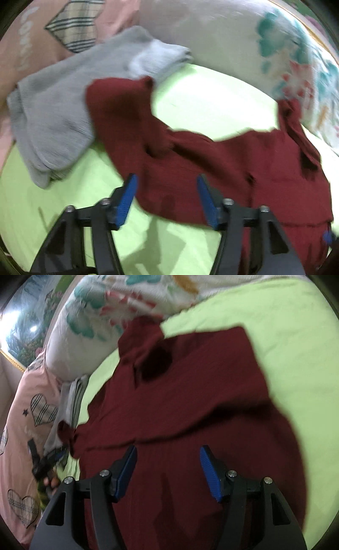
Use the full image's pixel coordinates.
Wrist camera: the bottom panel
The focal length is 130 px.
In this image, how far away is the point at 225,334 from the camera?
0.565 ft

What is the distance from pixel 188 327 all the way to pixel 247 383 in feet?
0.77

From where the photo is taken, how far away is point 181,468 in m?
0.14

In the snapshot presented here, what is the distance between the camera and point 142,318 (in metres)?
0.33

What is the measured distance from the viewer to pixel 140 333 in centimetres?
33.0

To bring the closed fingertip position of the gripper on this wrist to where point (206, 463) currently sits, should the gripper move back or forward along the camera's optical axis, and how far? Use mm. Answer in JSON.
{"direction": "back", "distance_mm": 33}

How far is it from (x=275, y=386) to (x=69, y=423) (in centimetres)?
69.9

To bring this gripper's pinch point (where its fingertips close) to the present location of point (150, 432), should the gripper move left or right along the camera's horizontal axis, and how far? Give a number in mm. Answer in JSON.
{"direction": "left", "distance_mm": 27}

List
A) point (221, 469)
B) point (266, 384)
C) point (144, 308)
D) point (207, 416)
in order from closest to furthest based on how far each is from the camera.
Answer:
point (221, 469) → point (266, 384) → point (207, 416) → point (144, 308)

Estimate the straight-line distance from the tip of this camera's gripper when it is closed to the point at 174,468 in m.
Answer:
0.04

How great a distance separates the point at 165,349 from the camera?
250mm

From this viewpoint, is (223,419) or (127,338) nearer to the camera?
(223,419)

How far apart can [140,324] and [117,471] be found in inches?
16.13

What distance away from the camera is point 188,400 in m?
0.18

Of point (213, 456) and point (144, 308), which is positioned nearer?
point (213, 456)

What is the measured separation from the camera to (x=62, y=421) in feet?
1.38

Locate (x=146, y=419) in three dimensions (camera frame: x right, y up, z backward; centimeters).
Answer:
(-3.6, -0.7, -22.2)

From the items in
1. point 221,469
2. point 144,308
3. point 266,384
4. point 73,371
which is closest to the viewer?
point 221,469

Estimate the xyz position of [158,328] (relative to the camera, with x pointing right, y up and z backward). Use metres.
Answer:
(-0.026, 0.257, -0.328)

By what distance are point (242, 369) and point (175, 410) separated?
0.11 m

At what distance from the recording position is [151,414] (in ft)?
0.72

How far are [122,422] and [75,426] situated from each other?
42.6cm

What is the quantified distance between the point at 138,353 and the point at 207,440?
0.749ft

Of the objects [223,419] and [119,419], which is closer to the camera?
[223,419]

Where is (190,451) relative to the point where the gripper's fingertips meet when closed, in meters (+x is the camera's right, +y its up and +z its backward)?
(0.026, -0.006, -0.020)

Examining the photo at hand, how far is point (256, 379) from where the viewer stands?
0.12m

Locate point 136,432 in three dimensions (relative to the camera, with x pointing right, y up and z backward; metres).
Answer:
(-0.054, -0.030, -0.221)
